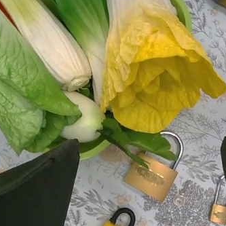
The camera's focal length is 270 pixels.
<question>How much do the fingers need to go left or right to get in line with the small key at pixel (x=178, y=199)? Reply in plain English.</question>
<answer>Something like 3.9 centimetres to the right.</answer>
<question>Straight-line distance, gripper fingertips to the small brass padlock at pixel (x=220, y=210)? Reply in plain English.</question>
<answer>30.2 centimetres.</answer>
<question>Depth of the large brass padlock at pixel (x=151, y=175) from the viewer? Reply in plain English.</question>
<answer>Its depth is about 39.2 centimetres.</answer>
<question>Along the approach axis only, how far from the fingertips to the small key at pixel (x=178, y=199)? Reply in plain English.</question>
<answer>Looks like 7.5 centimetres.</answer>
